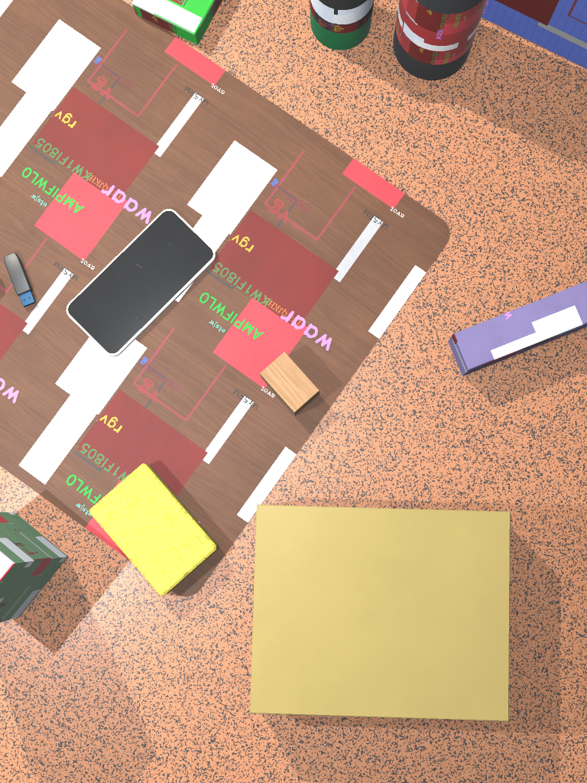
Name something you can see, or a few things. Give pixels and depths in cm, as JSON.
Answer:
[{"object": "box", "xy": [381, 612], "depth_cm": 101.7}, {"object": "phone", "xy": [141, 282], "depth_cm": 112.6}]

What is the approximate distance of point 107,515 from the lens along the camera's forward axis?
1.077 meters

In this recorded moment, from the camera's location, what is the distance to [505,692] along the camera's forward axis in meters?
1.007

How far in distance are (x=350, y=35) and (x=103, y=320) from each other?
0.359 m

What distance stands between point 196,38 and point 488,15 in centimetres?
43.3

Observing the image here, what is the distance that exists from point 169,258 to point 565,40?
0.572 metres

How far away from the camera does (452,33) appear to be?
41.04 inches

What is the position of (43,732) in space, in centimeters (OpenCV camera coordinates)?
(-23.1, 31.5, 108.9)

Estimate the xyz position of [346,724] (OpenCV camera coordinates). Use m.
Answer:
(0.049, 0.306, 1.085)

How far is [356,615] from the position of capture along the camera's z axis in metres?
1.017

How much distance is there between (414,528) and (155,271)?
1.142ft

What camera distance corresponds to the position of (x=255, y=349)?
3.690ft

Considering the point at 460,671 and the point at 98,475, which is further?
the point at 98,475

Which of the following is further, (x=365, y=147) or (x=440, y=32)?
(x=365, y=147)

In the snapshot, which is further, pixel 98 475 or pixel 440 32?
pixel 98 475

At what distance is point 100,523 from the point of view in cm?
107.7

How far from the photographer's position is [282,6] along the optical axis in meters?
1.163

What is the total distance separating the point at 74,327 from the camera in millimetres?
1130
